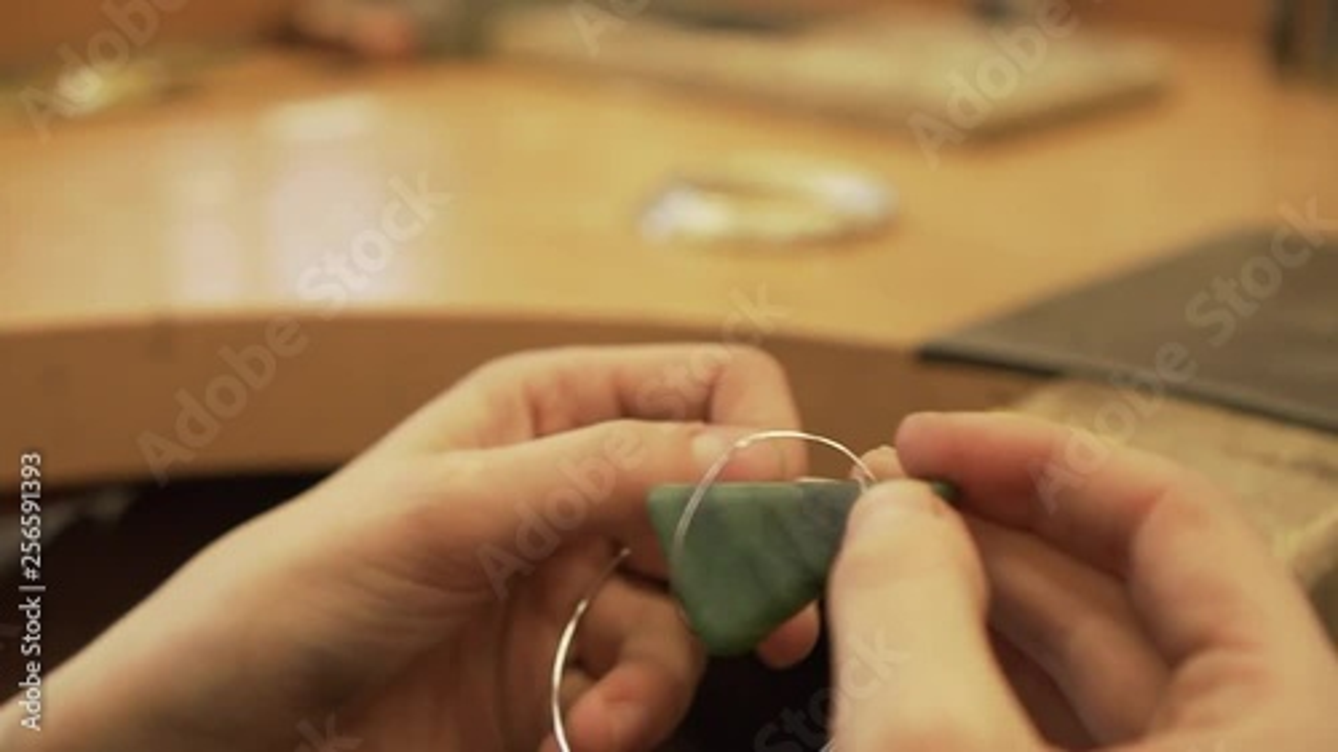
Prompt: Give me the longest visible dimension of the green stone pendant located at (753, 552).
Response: 4.0 centimetres

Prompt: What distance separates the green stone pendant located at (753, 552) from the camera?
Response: 35.1 centimetres

